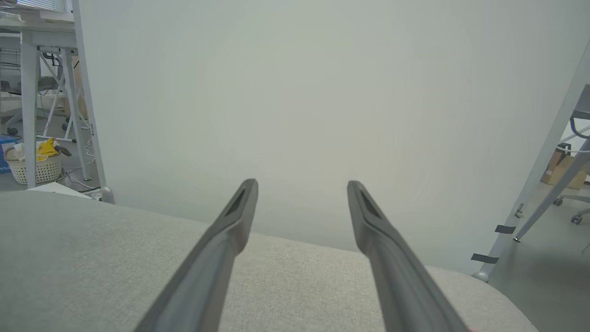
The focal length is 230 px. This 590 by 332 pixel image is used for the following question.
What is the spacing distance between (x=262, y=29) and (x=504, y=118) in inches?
21.57

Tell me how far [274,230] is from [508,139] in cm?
59.4

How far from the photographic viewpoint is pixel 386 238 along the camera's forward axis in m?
0.077

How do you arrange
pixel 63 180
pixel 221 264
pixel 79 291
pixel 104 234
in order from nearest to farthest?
pixel 221 264 → pixel 79 291 → pixel 104 234 → pixel 63 180

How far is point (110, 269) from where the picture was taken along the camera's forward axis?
30.4 centimetres

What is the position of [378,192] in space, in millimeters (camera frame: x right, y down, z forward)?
(209, 69, 563)

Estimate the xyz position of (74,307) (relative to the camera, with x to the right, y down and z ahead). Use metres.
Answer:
(-0.252, 0.164, 0.247)

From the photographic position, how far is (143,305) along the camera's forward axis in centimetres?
26.3

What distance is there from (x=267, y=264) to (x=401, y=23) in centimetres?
51.6

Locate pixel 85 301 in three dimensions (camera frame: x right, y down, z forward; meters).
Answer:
(-0.246, 0.162, 0.256)

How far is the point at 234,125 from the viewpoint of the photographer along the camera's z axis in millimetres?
587

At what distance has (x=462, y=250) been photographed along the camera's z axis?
0.567 meters

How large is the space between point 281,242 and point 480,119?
0.482 metres

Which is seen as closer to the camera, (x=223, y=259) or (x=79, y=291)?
(x=223, y=259)

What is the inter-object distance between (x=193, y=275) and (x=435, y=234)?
651mm

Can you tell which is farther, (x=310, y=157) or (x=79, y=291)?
(x=310, y=157)

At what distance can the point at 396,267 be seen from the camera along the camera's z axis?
6.8 centimetres

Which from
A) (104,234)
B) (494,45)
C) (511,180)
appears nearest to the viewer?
(104,234)

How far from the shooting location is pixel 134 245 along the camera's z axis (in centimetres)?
35.9

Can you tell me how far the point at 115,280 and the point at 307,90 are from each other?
0.477 metres

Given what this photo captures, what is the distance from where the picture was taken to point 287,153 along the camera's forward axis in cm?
57.7

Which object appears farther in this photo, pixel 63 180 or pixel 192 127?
pixel 63 180

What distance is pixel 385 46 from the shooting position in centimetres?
46.3
